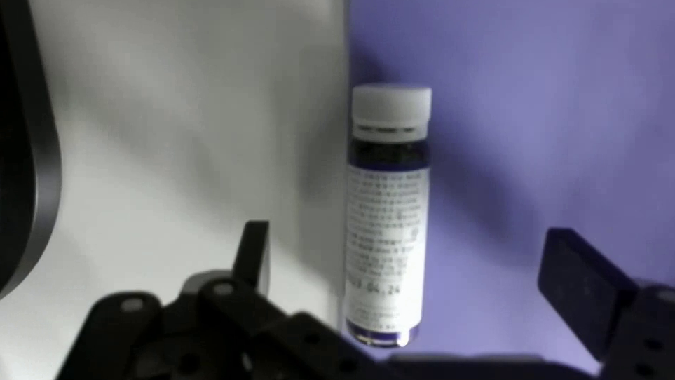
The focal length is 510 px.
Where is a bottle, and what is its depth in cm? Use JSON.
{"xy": [392, 107], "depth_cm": 13.4}
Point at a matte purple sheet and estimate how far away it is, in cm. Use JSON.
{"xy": [585, 62], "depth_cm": 15.0}
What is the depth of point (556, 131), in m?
0.156
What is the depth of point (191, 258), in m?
0.181
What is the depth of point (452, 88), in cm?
15.5
